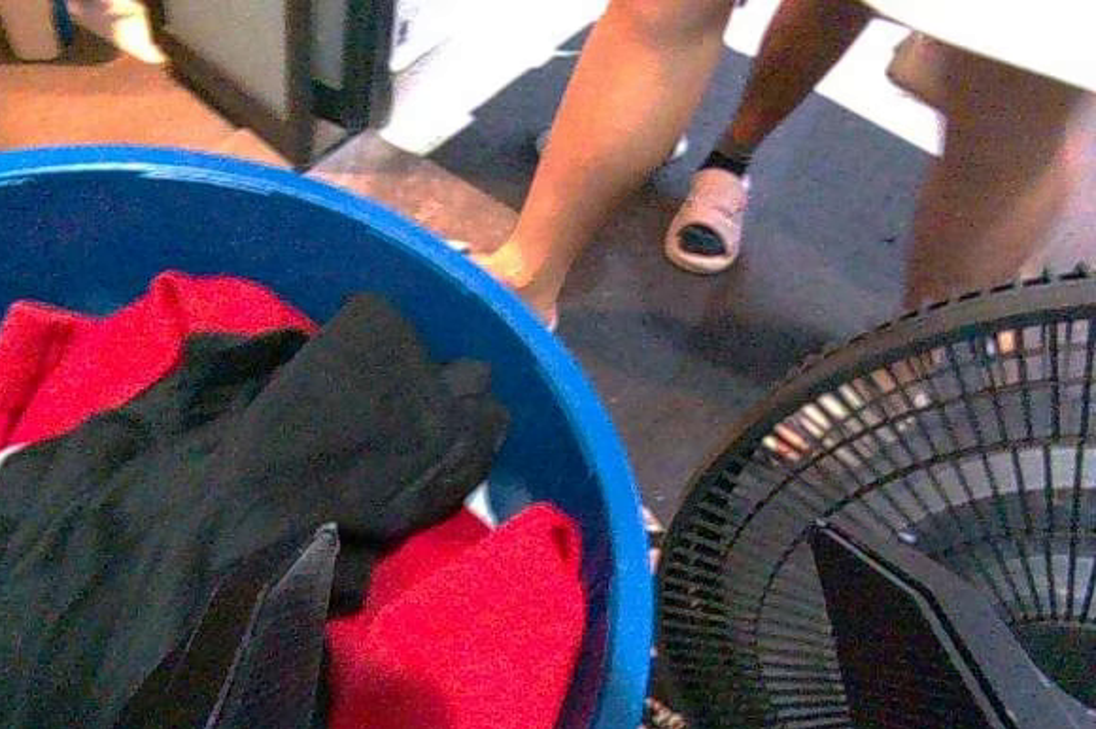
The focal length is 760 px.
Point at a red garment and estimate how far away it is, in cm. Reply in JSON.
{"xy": [439, 722], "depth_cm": 20.8}
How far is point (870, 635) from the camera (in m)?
0.093
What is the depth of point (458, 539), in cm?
26.8
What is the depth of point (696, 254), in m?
1.065
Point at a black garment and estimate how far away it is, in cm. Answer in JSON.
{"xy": [267, 442], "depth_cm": 20.5}
